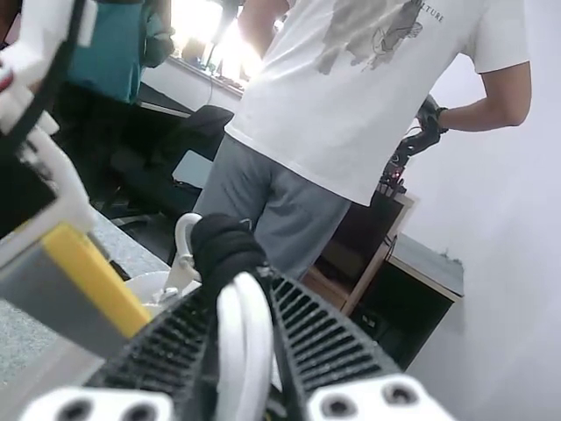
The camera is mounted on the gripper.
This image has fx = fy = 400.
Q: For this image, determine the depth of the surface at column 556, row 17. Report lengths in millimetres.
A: 1571 millimetres
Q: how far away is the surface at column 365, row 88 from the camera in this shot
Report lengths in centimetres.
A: 75.2 centimetres
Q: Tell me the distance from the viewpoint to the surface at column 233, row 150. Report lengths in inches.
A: 33.3 inches
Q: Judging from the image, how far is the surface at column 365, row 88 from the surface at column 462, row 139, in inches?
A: 44.5 inches
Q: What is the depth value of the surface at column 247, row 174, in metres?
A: 0.833 metres
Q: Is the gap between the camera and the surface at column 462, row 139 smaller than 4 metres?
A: yes
